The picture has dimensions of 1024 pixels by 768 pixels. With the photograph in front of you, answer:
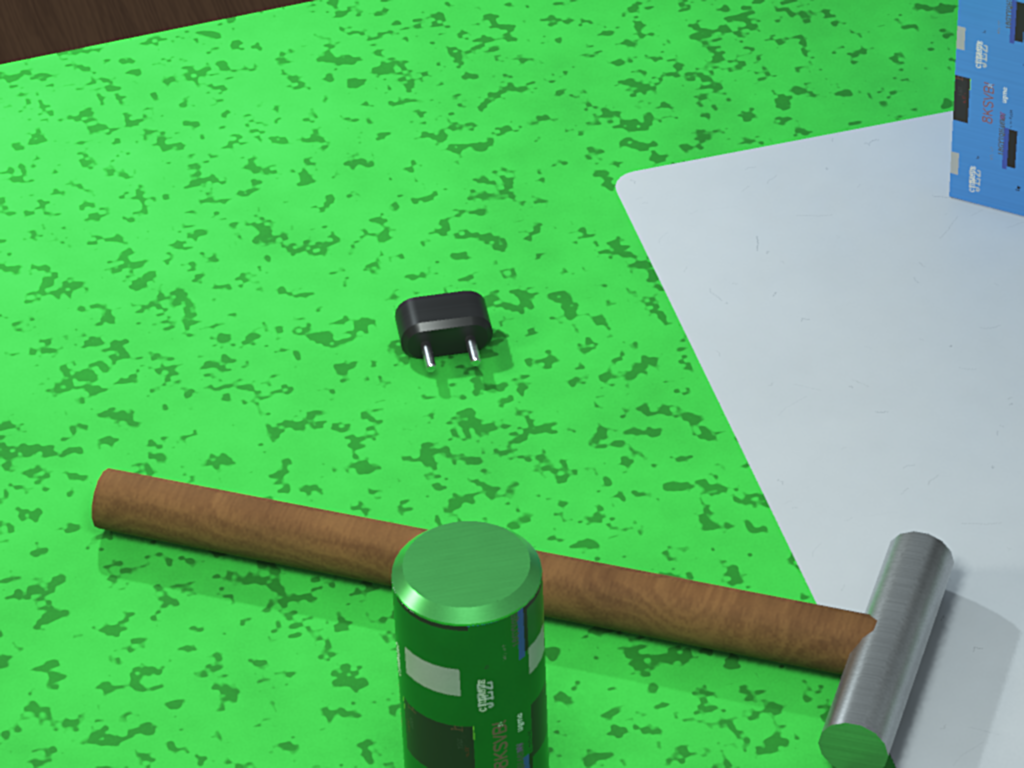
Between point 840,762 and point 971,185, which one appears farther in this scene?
point 971,185

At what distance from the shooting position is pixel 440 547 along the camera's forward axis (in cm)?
142.2

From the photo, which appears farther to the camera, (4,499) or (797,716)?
(4,499)

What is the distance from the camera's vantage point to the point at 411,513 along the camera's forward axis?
163.6 centimetres

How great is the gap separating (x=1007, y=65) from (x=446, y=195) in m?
0.26

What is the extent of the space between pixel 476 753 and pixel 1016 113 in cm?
45.3

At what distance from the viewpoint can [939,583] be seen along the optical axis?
5.138 ft

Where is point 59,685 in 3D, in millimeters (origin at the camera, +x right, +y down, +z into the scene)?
(-176, 117, 1566)

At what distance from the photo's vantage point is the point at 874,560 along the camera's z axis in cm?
160.6

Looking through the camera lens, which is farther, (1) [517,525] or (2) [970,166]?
(2) [970,166]

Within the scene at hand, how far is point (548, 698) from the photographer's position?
155.3cm

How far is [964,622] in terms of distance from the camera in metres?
1.58

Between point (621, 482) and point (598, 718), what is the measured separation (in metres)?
0.14

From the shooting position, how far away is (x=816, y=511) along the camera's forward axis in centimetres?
162.9

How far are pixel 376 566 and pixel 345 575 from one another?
16 mm

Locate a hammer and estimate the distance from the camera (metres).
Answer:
[598,594], 1.564 metres

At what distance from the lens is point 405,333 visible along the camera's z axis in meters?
1.70

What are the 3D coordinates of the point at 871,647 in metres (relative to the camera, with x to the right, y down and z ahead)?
(0.137, 0.100, 1.530)
